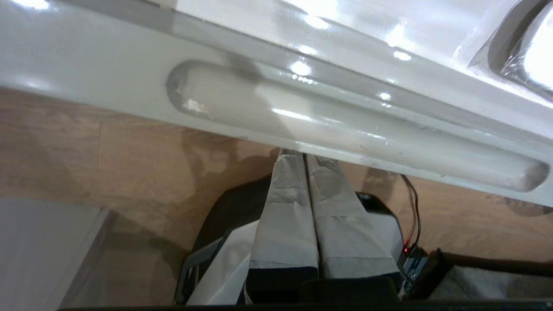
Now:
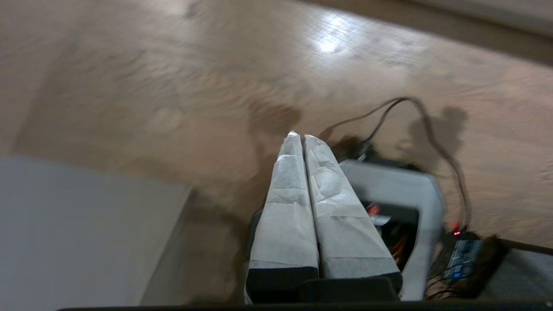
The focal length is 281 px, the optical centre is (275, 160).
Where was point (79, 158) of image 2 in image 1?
out of view
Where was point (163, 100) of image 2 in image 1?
[61, 102]
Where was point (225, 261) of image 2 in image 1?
[155, 289]
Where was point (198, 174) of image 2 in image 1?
[116, 195]
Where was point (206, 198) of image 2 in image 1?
[128, 223]
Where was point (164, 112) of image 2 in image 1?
[63, 118]
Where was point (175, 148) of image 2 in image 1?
[83, 164]
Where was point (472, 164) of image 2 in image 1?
[427, 184]
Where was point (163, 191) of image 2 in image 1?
[65, 222]
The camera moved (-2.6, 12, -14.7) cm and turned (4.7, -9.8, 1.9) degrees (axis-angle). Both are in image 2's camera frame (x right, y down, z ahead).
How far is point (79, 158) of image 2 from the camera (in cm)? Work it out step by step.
In image 1: out of view, so can't triangulate
Estimated depth ≈ 88.9 cm
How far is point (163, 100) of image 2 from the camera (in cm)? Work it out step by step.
In image 1: (61, 102)
Lens distortion: small
Corrected for the turn = (61, 102) rotated by (-4.7, 9.8, -1.9) degrees = (129, 136)
Disparity in y = 136 − 100 = 36 px
Pixels from centre = 136 − 160 = -24 px
Depth = (focal length × move down − pixels from centre × move ahead) / disparity = (281 × 12 − (-24) × (-14.7)) / 36 = (3372 − 352.8) / 36 = 3019.2 / 36 = 83.9 cm
